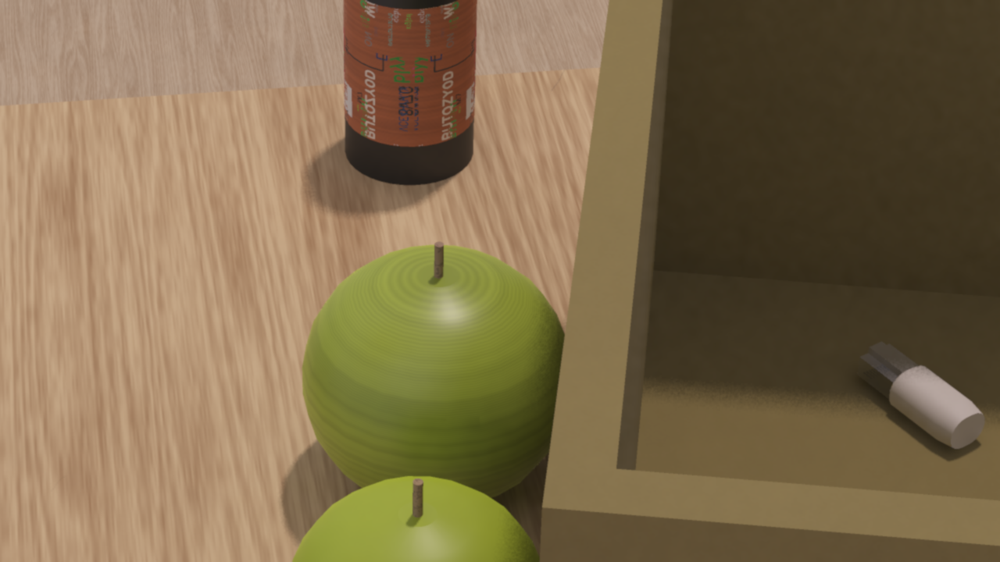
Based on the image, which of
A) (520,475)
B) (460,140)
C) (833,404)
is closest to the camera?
(520,475)

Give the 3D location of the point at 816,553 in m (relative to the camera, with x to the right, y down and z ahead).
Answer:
(0.047, 0.041, 0.397)

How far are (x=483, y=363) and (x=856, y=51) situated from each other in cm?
15.9

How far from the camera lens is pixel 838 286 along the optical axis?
32.20 inches

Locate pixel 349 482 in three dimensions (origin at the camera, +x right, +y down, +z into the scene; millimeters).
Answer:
(-42, 56, 741)

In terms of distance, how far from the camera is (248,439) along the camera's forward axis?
0.755 meters

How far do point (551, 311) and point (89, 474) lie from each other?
0.138 m

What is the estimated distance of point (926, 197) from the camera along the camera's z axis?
2.615 ft

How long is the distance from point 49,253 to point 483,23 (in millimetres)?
1985

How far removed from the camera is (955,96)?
0.776m

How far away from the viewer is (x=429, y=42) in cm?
83.2

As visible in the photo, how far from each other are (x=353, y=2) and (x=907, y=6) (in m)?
0.178

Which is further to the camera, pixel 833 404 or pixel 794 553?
pixel 833 404

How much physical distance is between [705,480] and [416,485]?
0.235 metres

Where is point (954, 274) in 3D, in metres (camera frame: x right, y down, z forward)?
(0.139, -0.002, 0.812)

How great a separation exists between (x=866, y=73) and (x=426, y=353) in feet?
0.560

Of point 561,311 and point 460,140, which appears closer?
point 561,311

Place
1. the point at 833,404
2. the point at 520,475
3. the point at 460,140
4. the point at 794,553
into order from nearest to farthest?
the point at 794,553
the point at 520,475
the point at 833,404
the point at 460,140

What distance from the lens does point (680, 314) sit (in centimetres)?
80.4

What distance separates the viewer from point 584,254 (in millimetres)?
451

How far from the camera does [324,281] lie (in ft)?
2.685

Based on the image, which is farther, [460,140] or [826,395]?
[460,140]

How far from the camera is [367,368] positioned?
2.276ft
